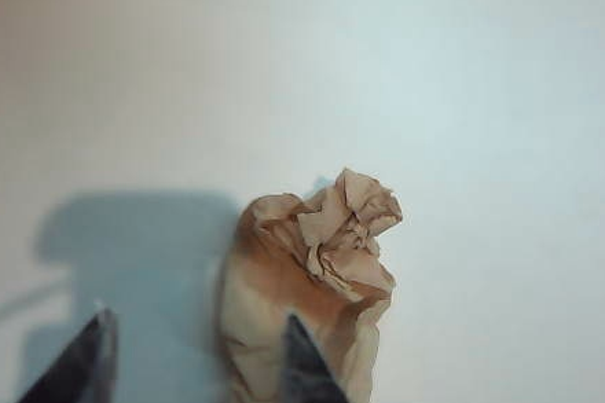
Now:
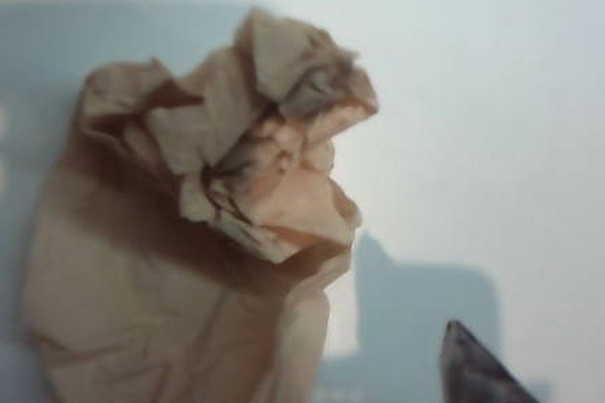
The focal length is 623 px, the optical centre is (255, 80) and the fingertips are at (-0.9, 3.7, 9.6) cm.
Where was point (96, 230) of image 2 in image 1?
[253, 286]
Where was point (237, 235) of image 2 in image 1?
[333, 285]
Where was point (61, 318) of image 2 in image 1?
[240, 328]
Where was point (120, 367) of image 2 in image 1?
[271, 357]
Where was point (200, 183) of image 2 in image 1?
[316, 253]
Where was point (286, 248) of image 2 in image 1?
[358, 293]
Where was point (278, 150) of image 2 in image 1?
[355, 236]
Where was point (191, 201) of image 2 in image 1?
[312, 262]
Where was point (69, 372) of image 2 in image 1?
[245, 358]
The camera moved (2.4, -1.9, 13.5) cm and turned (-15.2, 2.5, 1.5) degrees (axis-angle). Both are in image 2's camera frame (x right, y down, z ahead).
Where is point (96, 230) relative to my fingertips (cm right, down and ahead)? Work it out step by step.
Match in image 1: (253, 286)
Lens distortion: small
Without the rotation = (253, 286) rotated by (15.2, -2.5, -1.5) degrees = (229, 114)
Disparity in x = 229 − 96 = 133 px
Pixels from centre = 229 − 255 = -26 px
Depth = (focal length × move right − pixels from centre × move ahead) / disparity = (623 × 2.4 − (-26) × 13.5) / 133 = (1495.2 − (-351)) / 133 = 1846.2 / 133 = 13.9 cm
Right of the camera = (x − centre x) × depth / focal length = (96 − 255) × 13.9 / 623 = -3.5 cm
Down from the camera = (y − centre y) × depth / focal length = (230 − 80) × 13.9 / 623 = 3.3 cm
From the fingertips = (right, down, depth) − fingertips = (-3.5, 3.3, 13.9) − (-0.9, 3.7, 9.6) = (-2.6, -0.4, 4.3) cm
Would closing now pinch that exact spot? no
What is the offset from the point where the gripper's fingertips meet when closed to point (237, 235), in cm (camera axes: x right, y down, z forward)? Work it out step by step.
Match in image 1: (333, 285)
Lens distortion: small
Without the rotation = (333, 285) rotated by (15.2, -2.5, -1.5) degrees = (305, 111)
Disparity in y = 111 − 235 = -124 px
Pixels from centre = 111 − 80 = 31 px
Depth = (focal length × move down − pixels from centre × move ahead) / disparity = (623 × (-1.9) − 31 × 13.5) / (-124) = (-1183.7 − 418.5) / (-124) = -1602.2 / (-124) = 12.9 cm
Right of the camera = (x − centre x) × depth / focal length = (237 − 255) × 12.9 / 623 = -0.4 cm
Down from the camera = (y − centre y) × depth / focal length = (235 − 80) × 12.9 / 623 = 3.2 cm
From the fingertips = (right, down, depth) − fingertips = (-0.4, 3.2, 12.9) − (-0.9, 3.7, 9.6) = (0.5, -0.5, 3.3) cm
Would closing now pinch that exact spot? no
